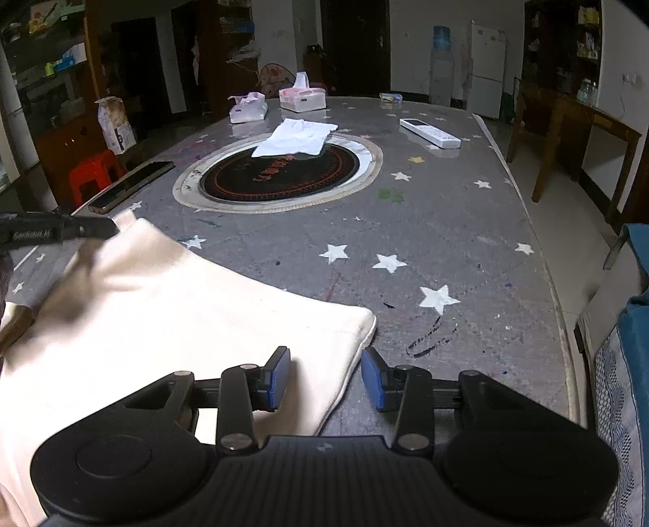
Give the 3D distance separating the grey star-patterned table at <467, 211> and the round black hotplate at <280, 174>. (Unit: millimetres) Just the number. 251
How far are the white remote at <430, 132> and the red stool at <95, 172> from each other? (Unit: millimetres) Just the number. 1926
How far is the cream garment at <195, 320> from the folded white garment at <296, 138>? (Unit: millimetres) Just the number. 414
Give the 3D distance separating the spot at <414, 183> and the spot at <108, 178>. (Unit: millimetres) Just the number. 1930
